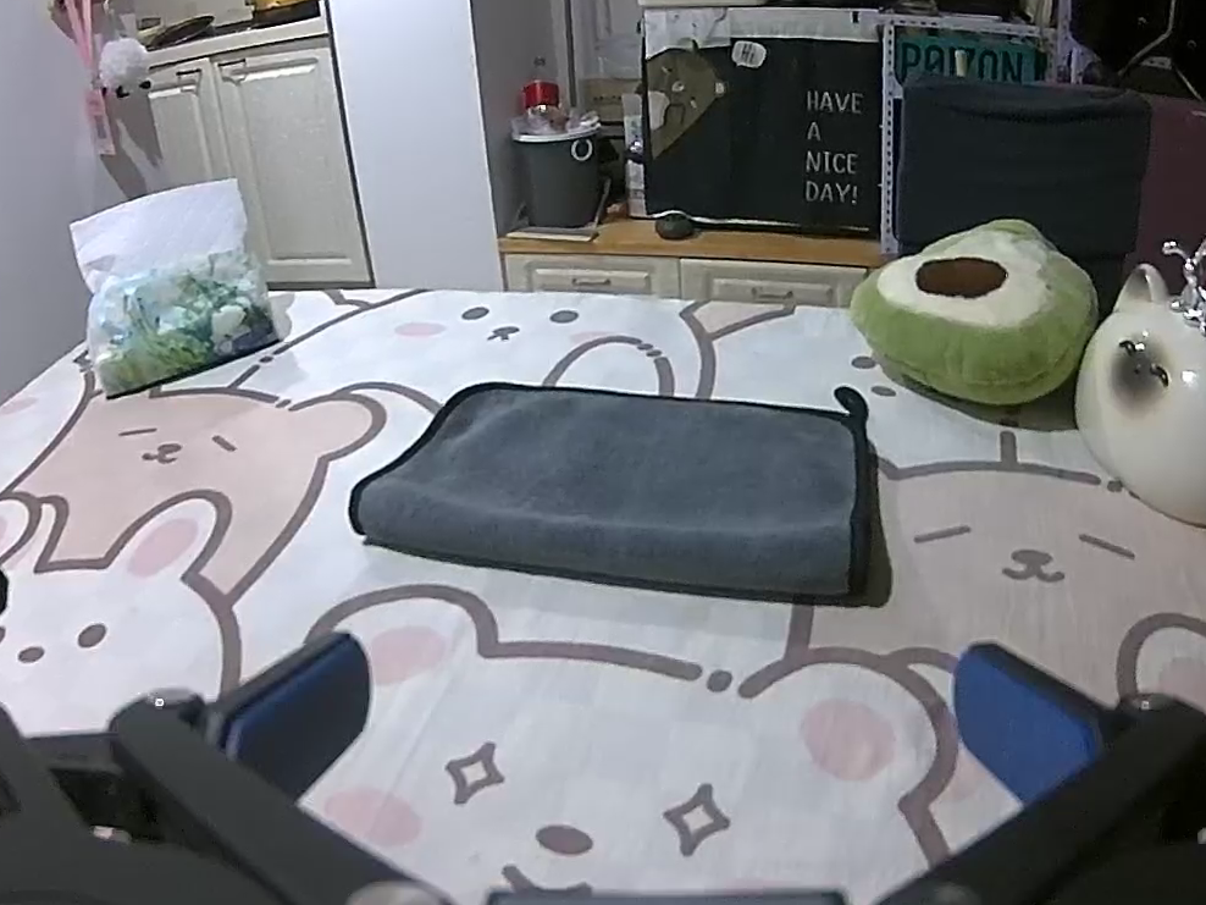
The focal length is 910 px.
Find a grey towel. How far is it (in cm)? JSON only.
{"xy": [668, 492], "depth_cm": 53.8}
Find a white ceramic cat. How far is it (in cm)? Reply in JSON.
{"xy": [1190, 415], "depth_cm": 47.1}
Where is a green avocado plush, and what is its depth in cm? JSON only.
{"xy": [986, 316], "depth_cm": 57.2}
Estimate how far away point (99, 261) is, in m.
0.70
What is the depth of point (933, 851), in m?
0.33
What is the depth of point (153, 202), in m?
0.72
